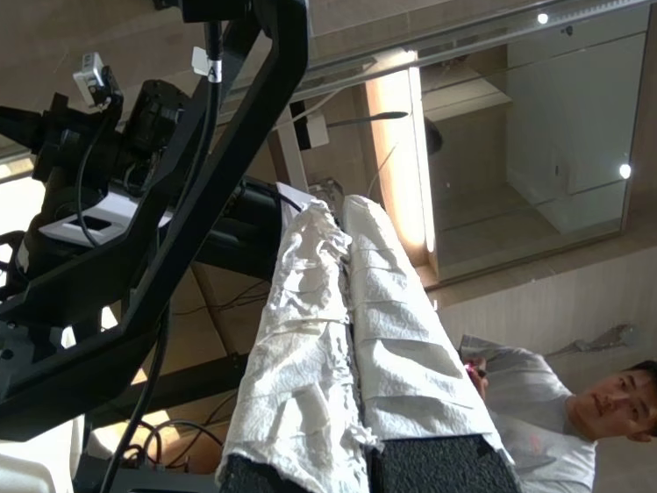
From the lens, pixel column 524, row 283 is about 198.6 centimetres away.
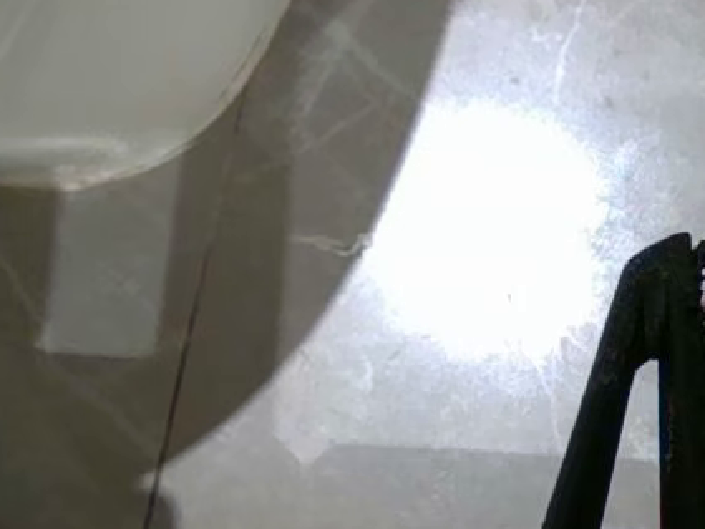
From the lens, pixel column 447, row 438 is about 57.1 centimetres away.
